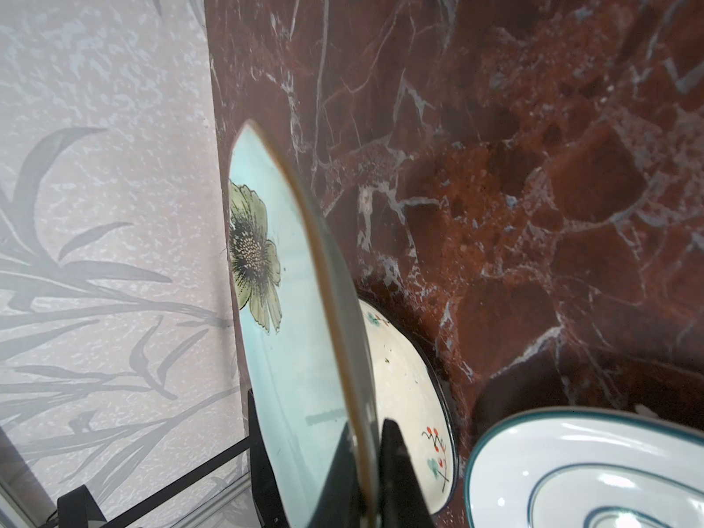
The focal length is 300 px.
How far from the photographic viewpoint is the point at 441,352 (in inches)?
8.47

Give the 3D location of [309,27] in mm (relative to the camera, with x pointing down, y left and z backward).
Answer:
(-180, 34, -244)

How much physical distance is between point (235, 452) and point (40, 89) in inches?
17.54

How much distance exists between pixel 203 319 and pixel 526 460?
0.61 meters

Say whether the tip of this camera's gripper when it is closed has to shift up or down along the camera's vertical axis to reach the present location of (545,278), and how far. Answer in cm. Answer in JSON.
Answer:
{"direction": "up", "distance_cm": 4.4}

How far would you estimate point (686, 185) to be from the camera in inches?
4.14

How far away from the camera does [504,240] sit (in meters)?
0.16

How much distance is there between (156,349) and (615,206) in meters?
0.70

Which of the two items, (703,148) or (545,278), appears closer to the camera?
(703,148)

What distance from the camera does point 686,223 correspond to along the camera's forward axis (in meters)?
0.11

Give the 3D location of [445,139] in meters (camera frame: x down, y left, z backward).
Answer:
(-0.070, -0.056, -0.175)

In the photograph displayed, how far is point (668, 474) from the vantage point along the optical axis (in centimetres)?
11.9

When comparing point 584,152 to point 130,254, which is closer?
point 584,152

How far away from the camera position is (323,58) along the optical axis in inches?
9.47

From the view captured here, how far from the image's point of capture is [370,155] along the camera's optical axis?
0.23m

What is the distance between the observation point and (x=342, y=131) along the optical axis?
9.57 inches

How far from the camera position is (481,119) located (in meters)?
0.16

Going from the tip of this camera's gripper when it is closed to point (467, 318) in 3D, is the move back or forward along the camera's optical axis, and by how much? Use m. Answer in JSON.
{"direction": "forward", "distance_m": 0.097}

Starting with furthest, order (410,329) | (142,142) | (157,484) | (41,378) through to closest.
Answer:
1. (157,484)
2. (41,378)
3. (142,142)
4. (410,329)

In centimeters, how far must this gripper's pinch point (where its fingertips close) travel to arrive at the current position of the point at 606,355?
12.4

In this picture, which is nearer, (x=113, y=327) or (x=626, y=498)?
(x=626, y=498)

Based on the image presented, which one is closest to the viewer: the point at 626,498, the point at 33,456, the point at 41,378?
the point at 626,498

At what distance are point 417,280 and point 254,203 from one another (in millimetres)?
124

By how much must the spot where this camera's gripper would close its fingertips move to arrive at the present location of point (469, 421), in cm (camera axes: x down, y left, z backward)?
(5.6, -8.0, -11.6)

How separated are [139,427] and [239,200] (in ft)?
2.31

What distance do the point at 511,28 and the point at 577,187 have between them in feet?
0.25

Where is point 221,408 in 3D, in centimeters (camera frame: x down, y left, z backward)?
(34.3, 33.0, -77.5)
